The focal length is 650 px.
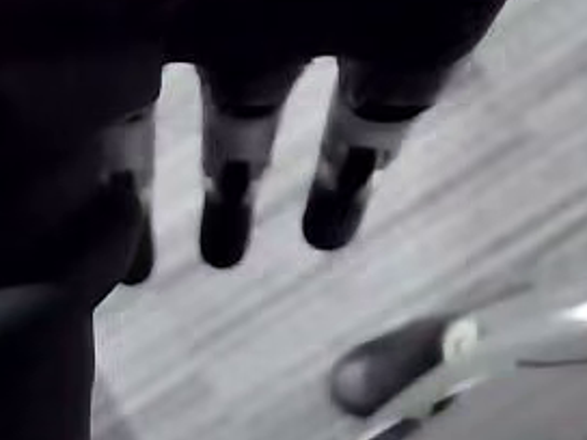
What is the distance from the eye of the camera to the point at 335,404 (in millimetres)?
569

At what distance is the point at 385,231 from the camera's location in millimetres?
606

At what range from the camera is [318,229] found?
0.190 meters

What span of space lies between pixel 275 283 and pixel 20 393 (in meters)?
0.546

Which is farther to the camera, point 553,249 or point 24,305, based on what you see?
point 553,249

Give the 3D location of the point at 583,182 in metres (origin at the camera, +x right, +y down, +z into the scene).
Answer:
(0.234, -0.026, 0.605)

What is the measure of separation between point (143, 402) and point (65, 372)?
555 millimetres

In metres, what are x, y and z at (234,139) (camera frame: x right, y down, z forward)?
(-0.012, -0.015, 0.128)

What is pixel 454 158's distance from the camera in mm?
619

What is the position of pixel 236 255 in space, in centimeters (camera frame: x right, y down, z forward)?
(-1.6, 1.0, 17.9)

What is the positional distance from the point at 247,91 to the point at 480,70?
0.569 m

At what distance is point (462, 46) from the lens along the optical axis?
3.99 inches

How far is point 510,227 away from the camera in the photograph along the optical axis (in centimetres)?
60.0

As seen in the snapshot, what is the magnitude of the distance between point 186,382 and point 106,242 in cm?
54.9

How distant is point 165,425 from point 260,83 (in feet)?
1.738

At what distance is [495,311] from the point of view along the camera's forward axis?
0.583 m

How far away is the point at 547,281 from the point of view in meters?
0.586

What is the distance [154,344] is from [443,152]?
30.8 centimetres

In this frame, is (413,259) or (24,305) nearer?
(24,305)

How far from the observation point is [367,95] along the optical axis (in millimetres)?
114
